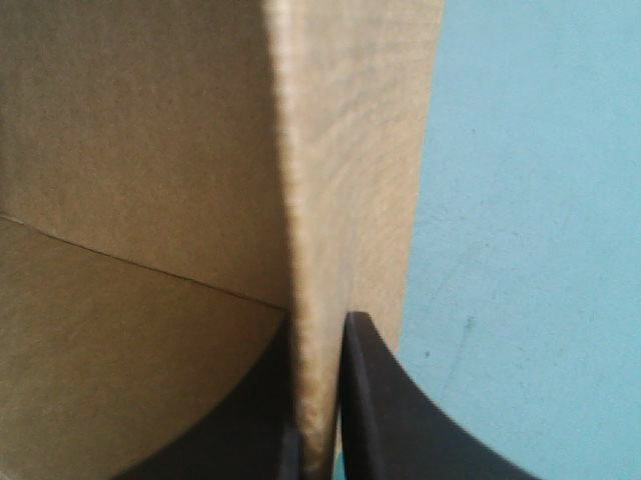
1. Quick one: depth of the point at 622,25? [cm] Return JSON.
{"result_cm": 41.1}
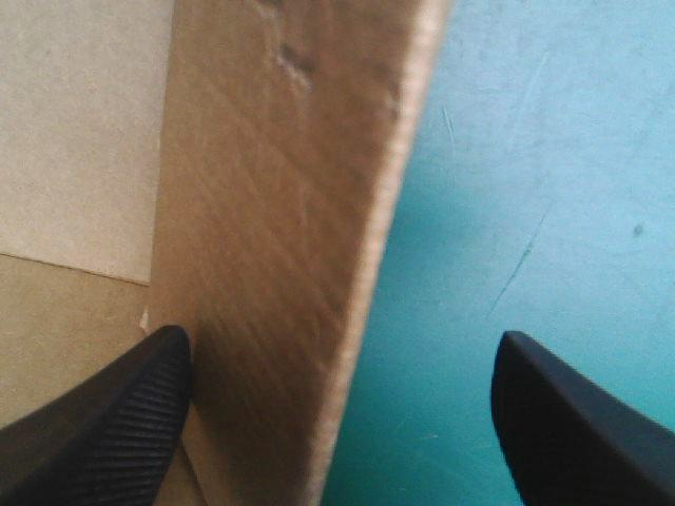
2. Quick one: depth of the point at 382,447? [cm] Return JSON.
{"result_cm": 20.2}
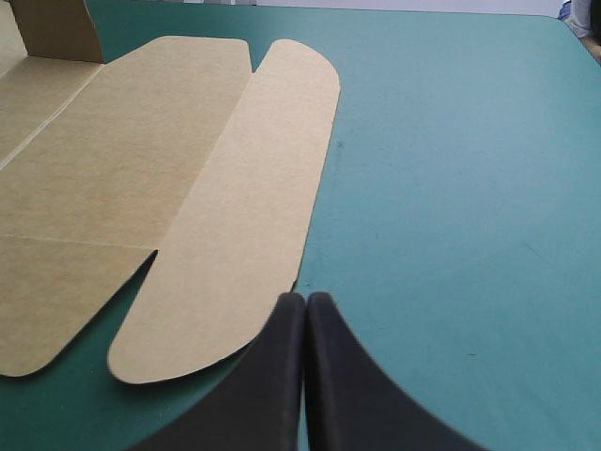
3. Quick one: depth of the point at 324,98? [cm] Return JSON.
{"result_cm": 50.4}
